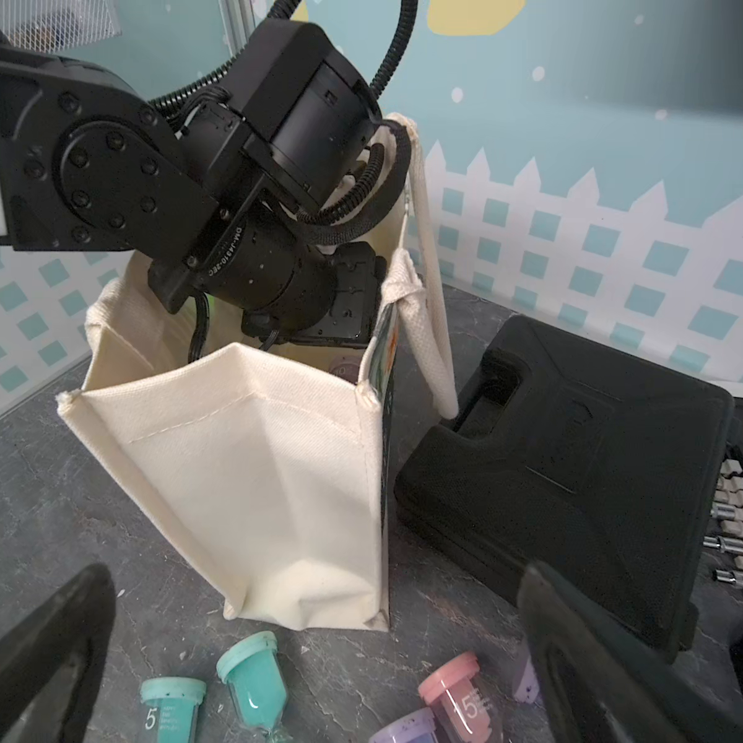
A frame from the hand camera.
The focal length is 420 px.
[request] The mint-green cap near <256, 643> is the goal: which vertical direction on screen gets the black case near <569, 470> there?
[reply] down
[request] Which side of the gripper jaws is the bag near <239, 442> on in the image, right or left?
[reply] left
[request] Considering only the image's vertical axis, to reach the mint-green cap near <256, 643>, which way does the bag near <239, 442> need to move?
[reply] down
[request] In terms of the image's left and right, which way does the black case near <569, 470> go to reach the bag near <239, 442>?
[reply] left
